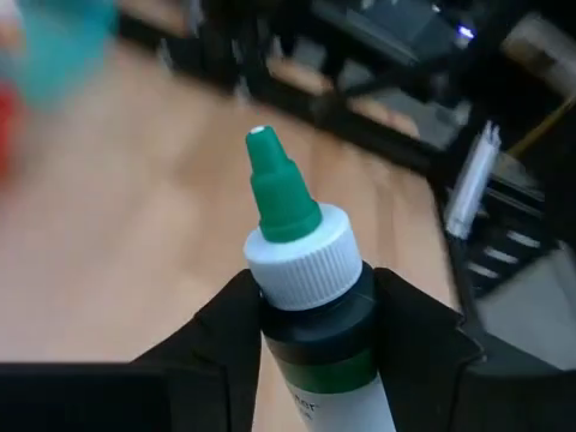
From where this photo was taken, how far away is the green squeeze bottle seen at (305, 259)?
0.086 meters
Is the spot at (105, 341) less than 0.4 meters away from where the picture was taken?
Yes
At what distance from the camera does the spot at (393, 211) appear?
0.484 meters
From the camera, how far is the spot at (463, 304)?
0.420 meters
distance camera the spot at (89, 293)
0.267 meters
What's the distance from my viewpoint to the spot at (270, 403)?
0.265 meters
